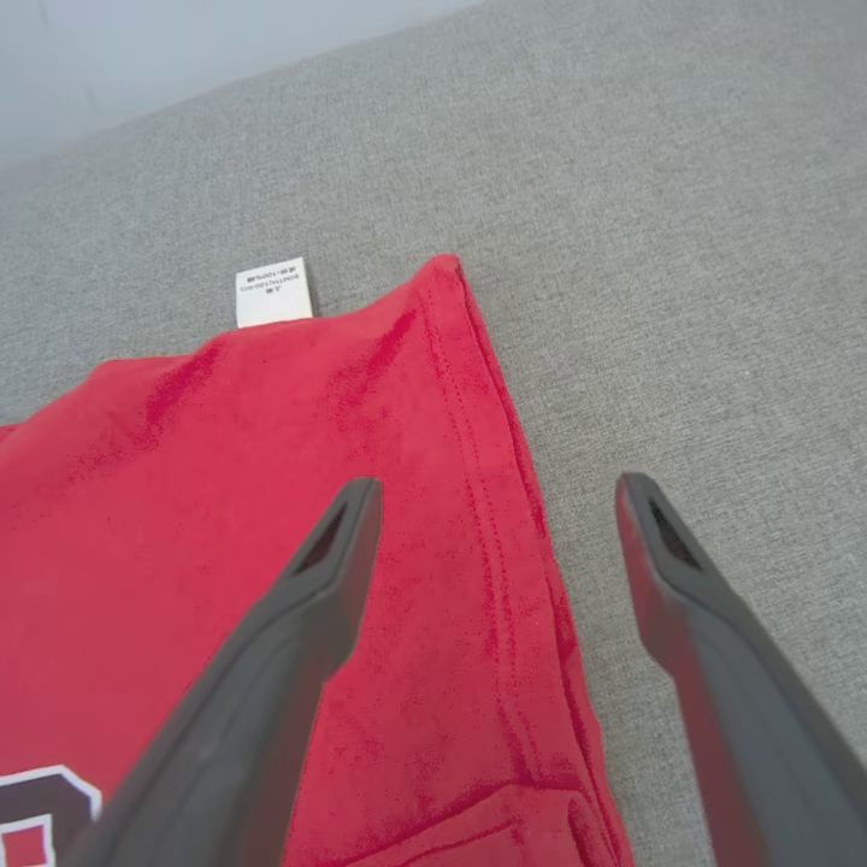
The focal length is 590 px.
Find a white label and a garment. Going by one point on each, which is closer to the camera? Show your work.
White label: pixel (273, 293), depth ≈ 21.5 cm
Garment: pixel (112, 542), depth ≈ 19.0 cm
Comparison: 19.0 < 21.5
Closer: garment
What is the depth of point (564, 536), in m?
0.179
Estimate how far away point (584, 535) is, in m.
0.178
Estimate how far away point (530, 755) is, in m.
0.150
